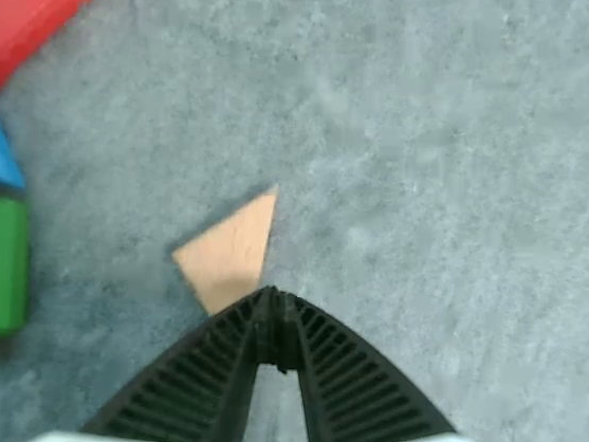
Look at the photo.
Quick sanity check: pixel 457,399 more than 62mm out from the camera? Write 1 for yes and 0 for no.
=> 1
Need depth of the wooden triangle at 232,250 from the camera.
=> 131mm
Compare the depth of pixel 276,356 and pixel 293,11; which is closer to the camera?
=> pixel 276,356
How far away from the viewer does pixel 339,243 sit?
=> 140mm
